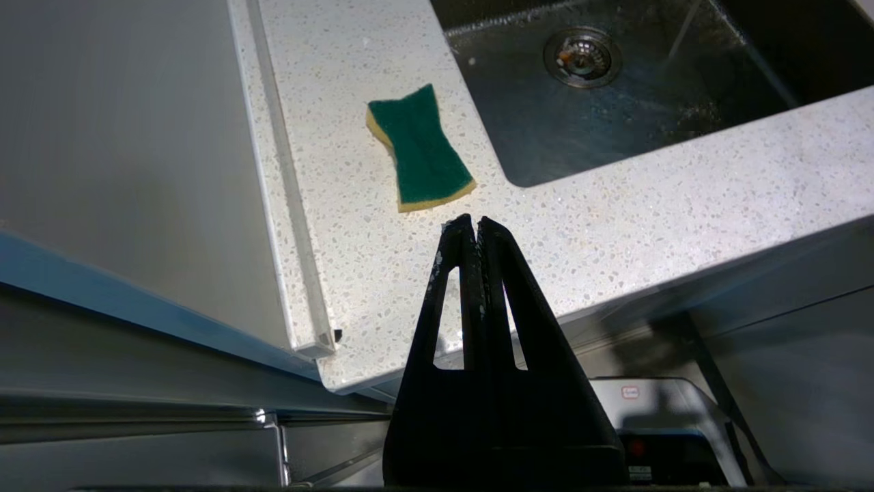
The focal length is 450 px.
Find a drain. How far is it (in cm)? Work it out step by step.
Position in the image: (581, 52)
Endpoints: (543, 57), (621, 57)
Apparent size = 621 − 543 = 78 px
Real size ≈ 10.7 cm
Distance from the camera = focal length × real size / apparent size = 450 × 10.7 / 78 = 61.7 cm
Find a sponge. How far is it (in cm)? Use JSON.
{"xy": [435, 182], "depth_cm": 31.5}
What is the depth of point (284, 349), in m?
0.235
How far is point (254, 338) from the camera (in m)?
0.208
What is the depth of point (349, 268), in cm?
29.7
